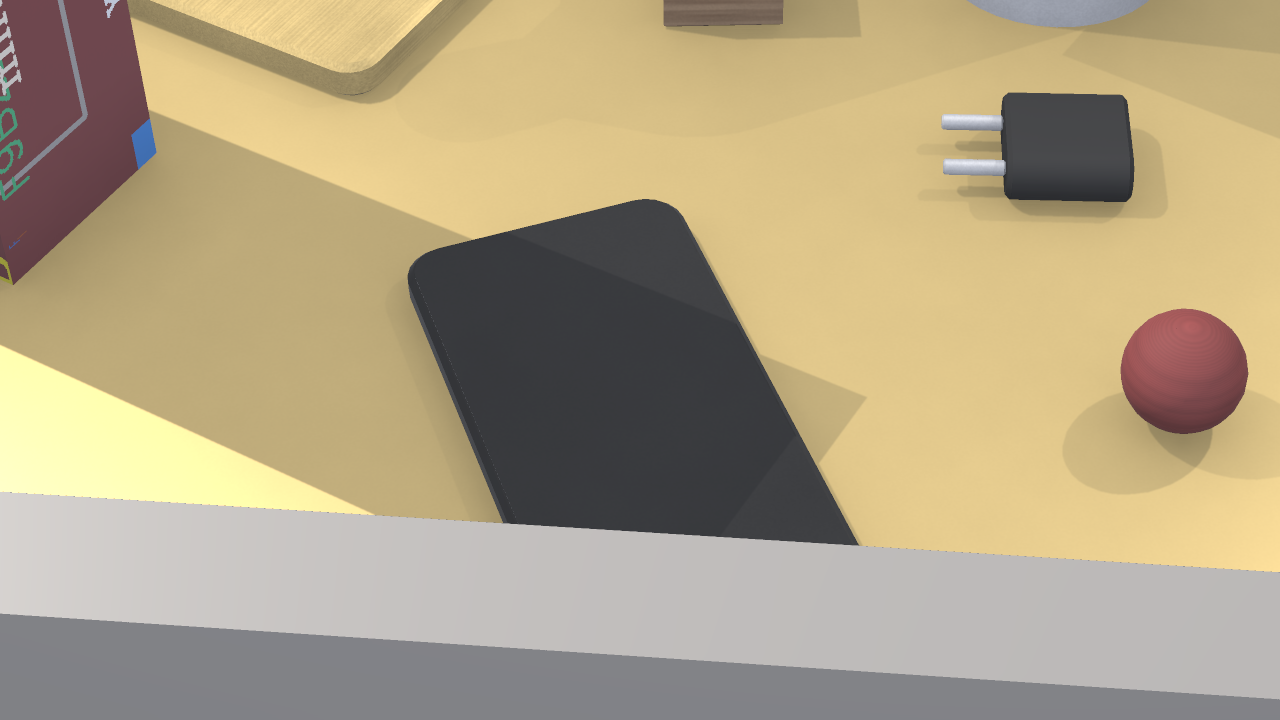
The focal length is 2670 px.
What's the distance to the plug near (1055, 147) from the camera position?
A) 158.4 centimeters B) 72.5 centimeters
B

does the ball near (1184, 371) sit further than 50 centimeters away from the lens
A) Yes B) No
A

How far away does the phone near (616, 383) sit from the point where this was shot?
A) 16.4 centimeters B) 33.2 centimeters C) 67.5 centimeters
C

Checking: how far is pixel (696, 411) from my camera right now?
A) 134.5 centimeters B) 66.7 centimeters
B

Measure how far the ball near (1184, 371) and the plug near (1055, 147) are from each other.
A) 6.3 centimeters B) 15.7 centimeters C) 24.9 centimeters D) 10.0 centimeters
D

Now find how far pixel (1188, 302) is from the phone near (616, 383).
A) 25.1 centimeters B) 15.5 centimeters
B

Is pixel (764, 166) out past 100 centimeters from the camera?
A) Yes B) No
B

